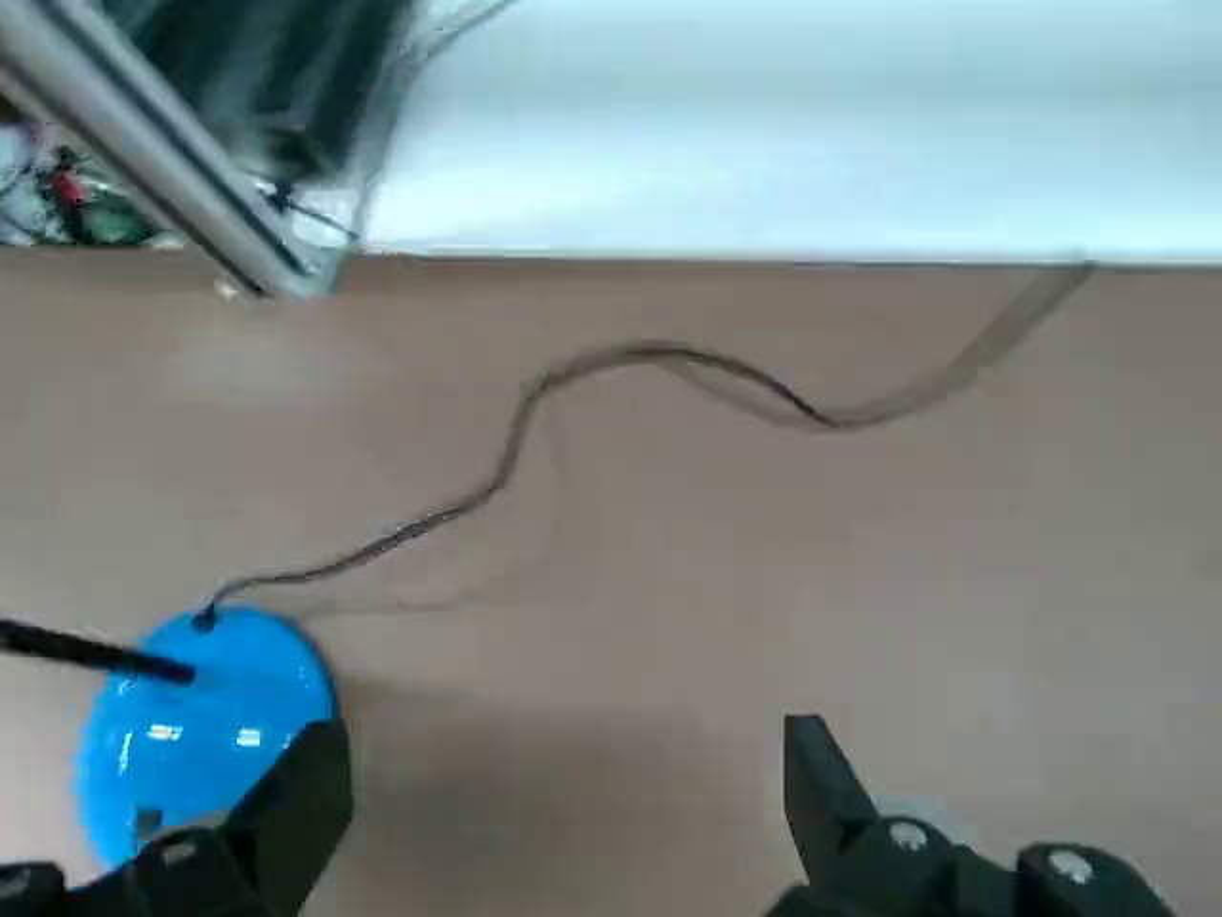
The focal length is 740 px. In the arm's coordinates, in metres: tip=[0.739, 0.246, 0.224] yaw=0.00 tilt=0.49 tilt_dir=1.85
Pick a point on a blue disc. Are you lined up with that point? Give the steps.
Blue disc: at (172, 753)
Going straight down, the gripper lands at: (662, 729)
Offset right in the image ≈ -0.235 m
Offset up in the image ≈ -0.012 m
Image right, in the arm's axes = (cos(yaw), sin(yaw)) = (cos(0.00), sin(0.00)) = (1.000, 0.000)
Image up, in the arm's axes = (-sin(yaw), cos(yaw)) = (0.000, 1.000)
Move = offset right × image right + offset up × image up = -0.235 × (1.000, 0.000) + (-0.012) × (0.000, 1.000) = (-0.235, -0.012) m
New position = tip + move = (0.739, 0.246) + (-0.235, -0.012) = (0.504, 0.234) m
Length of the move = √((-0.235)² + (-0.012)²) = 0.235 m
Lined up (within 0.02 m)? 0.235 ≥ 0.02, so no
